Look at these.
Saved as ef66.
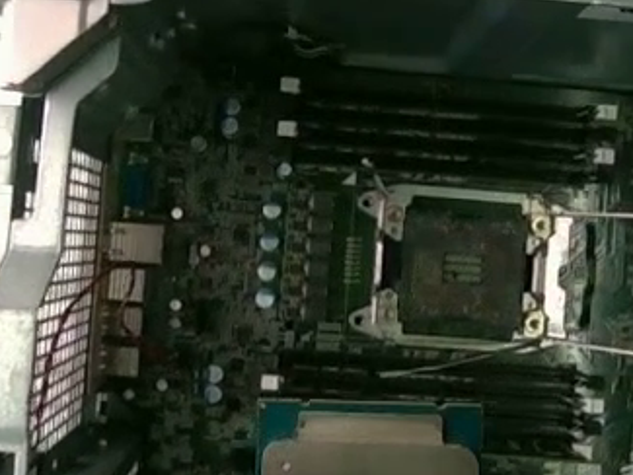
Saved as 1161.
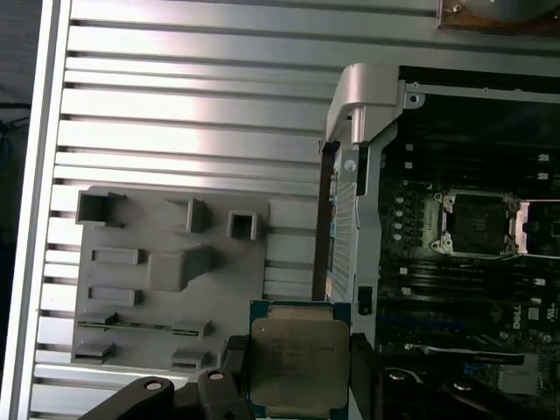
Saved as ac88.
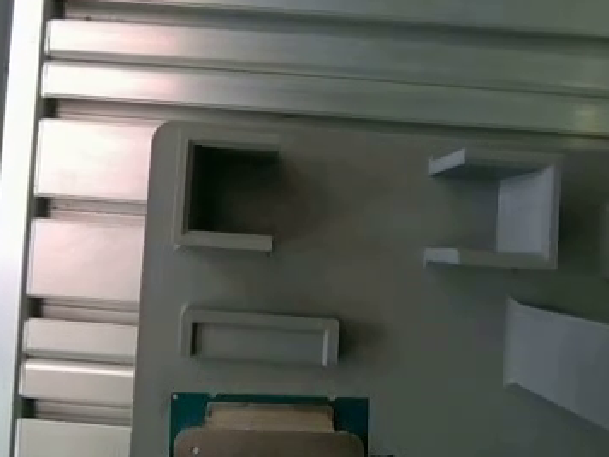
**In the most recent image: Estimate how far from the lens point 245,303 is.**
26.1 cm.

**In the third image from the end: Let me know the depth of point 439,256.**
I'd estimate 36.5 cm.

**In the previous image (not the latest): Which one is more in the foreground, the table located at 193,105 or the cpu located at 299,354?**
The cpu, it seems.

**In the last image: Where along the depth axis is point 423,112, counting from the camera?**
It's 27.5 cm away.

